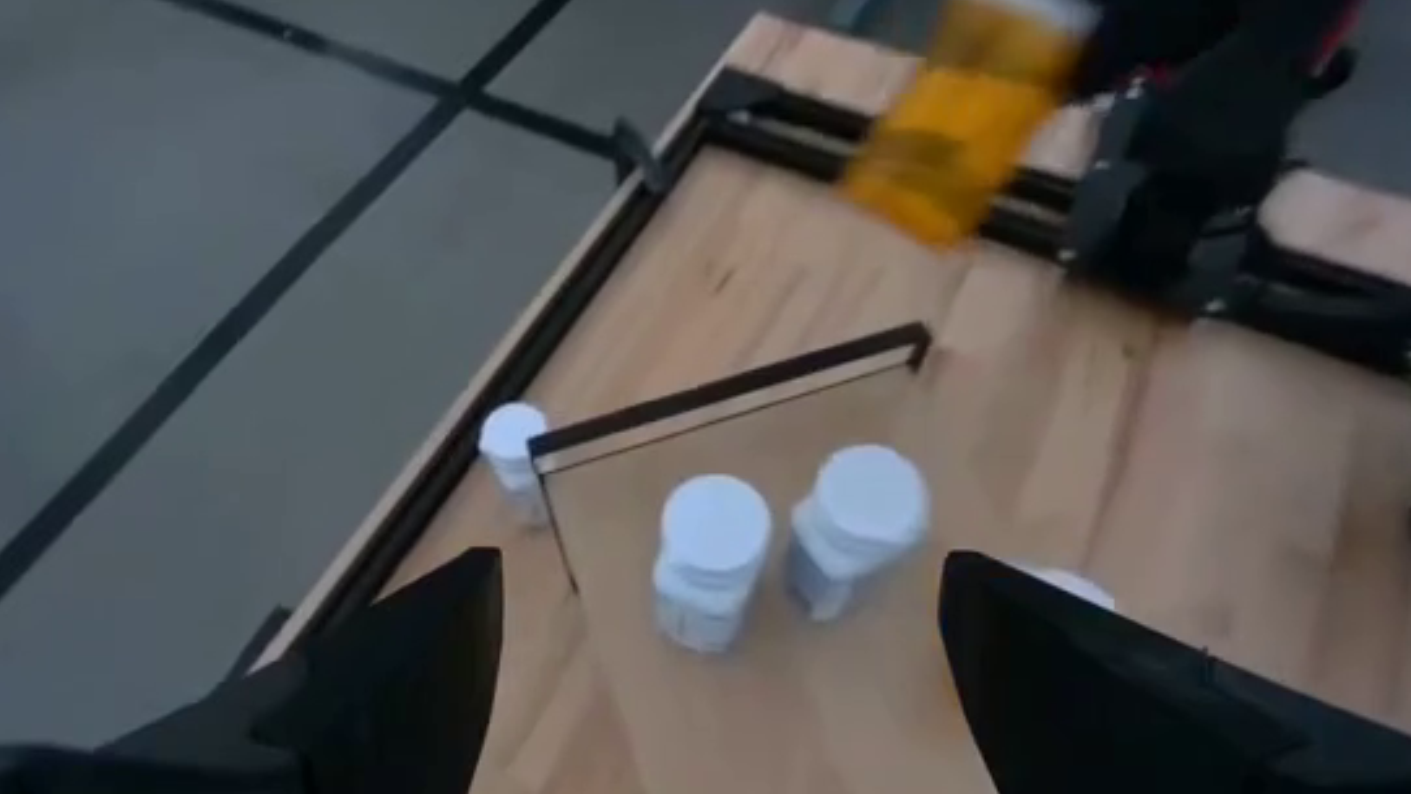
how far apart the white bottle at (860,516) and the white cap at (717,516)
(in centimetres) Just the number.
5.1

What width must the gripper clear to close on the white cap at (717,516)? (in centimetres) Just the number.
3.9

